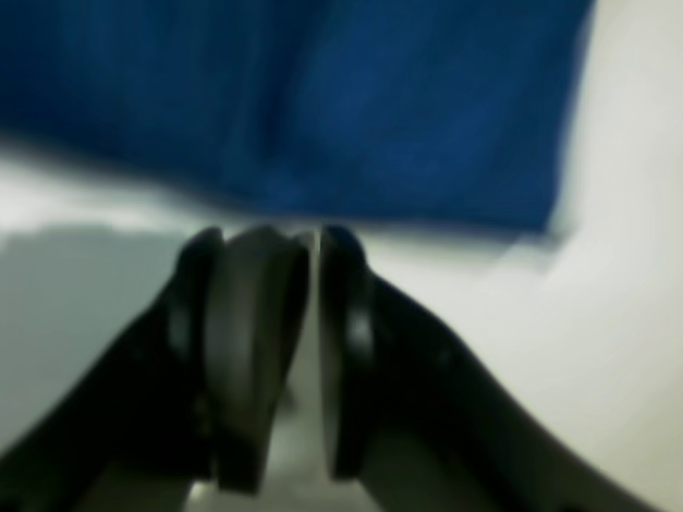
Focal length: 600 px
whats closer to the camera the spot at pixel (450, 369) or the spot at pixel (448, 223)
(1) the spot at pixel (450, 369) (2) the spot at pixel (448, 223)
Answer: (1) the spot at pixel (450, 369)
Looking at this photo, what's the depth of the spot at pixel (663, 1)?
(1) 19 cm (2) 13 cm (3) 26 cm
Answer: (2) 13 cm
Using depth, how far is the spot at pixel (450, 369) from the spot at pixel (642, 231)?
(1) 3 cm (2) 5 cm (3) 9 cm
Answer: (3) 9 cm
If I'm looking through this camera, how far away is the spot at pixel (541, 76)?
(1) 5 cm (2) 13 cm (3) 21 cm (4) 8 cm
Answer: (2) 13 cm
